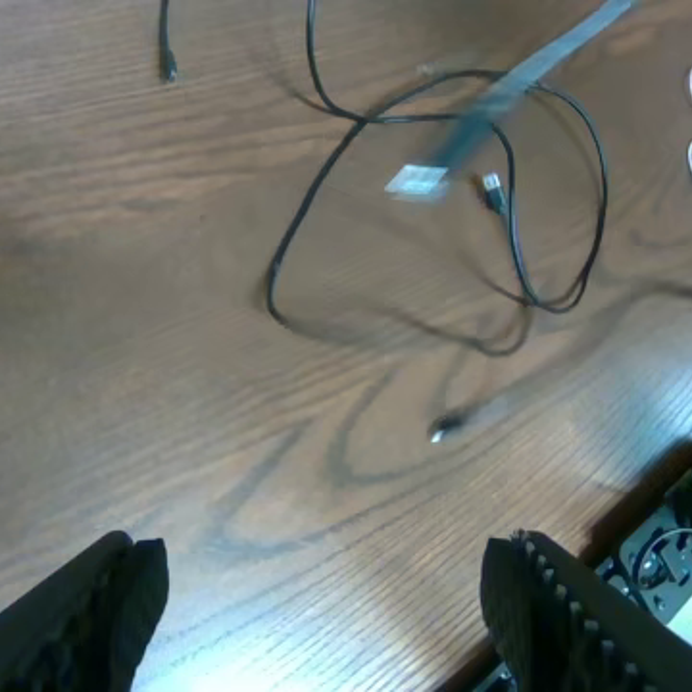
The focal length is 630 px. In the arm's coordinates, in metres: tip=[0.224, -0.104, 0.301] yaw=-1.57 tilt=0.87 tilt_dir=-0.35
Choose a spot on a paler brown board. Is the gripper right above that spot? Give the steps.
Paler brown board: at (12, 381)
Where the gripper would land: (125, 566)
Error right in the image: about -0.078 m
Error up in the image: about 0.103 m
Image right, in the arm's axes = (cos(yaw), sin(yaw)) = (cos(-1.57), sin(-1.57)) = (0.001, -1.000)
Image up, in the arm's axes = (-sin(yaw), cos(yaw)) = (1.000, 0.001)
Move = error right * image right + error up * image up = -0.078 * (0.001, -1.000) + 0.103 * (1.000, 0.001) = (0.103, 0.078) m
New position = tip + move = (0.224, -0.104) + (0.103, 0.078) = (0.327, -0.026) m
Distance to move = sqrt(0.103^2 + 0.078^2) = 0.129 m
Lined up (within 0.02 m)? 0.129 >= 0.02, so no
